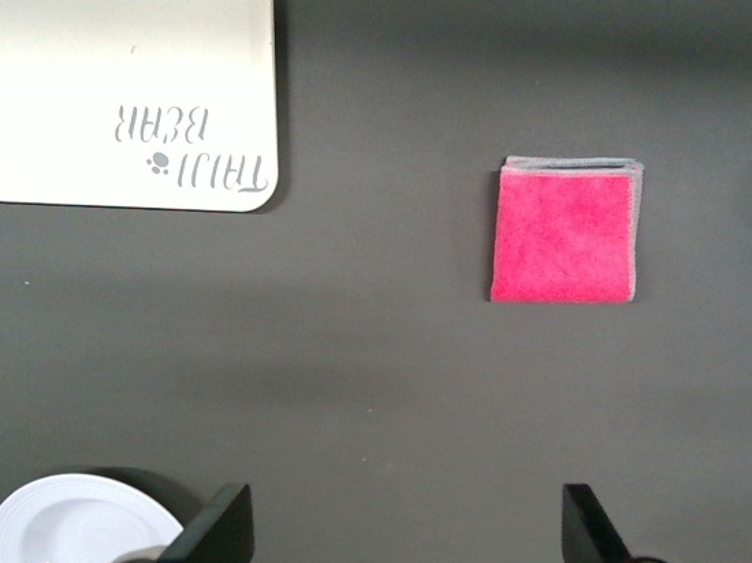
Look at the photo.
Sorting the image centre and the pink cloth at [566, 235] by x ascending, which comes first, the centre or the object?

the centre

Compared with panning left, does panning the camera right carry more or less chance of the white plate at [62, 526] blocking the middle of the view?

less

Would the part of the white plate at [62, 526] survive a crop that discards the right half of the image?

yes

